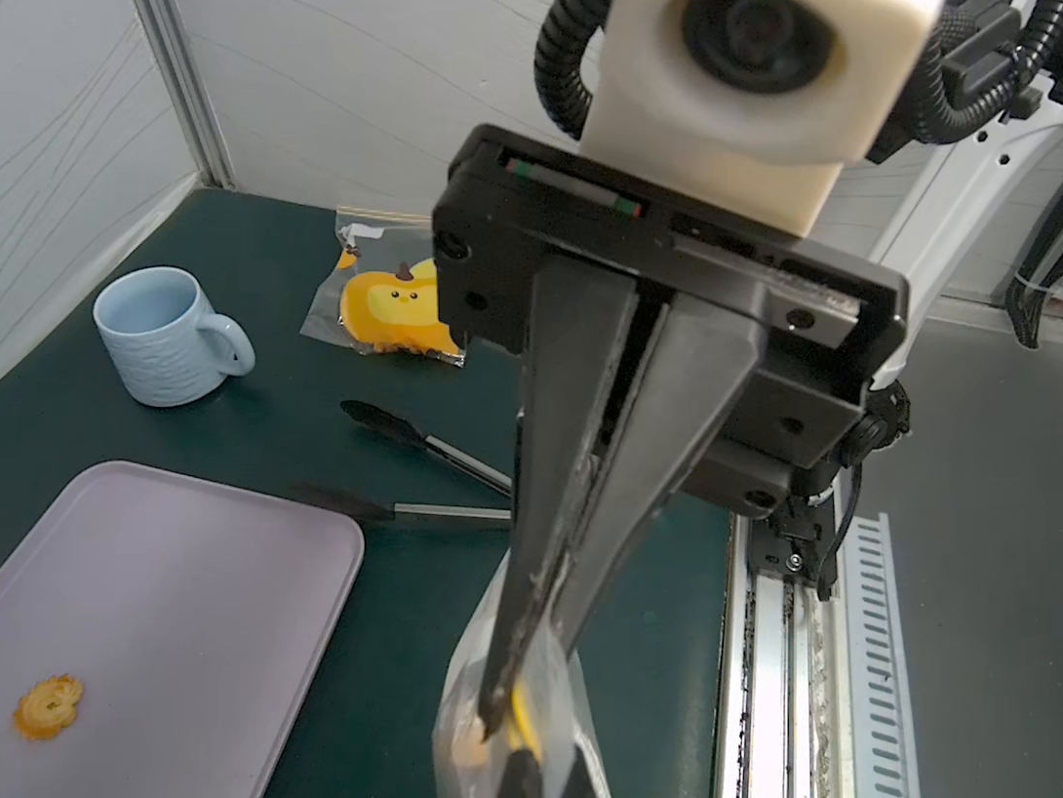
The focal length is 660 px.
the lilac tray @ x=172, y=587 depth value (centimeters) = 52
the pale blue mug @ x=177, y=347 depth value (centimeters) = 59
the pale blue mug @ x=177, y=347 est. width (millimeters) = 96
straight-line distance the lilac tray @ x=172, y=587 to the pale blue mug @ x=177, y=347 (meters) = 0.20
